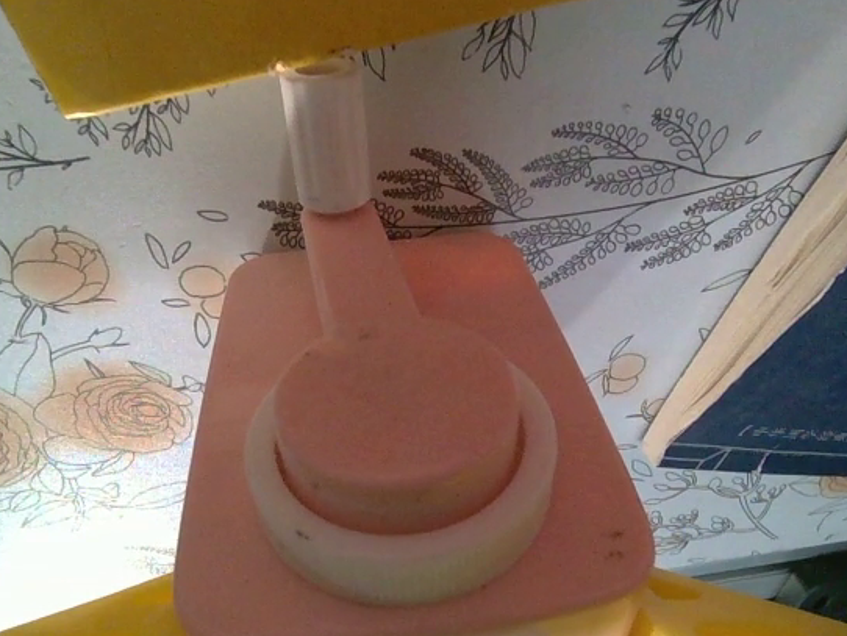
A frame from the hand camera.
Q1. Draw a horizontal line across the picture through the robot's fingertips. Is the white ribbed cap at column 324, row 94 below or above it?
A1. above

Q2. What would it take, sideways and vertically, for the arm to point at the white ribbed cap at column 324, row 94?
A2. 14 mm to the left; 69 mm up

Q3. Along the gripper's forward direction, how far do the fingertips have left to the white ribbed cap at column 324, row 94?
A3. 28 mm

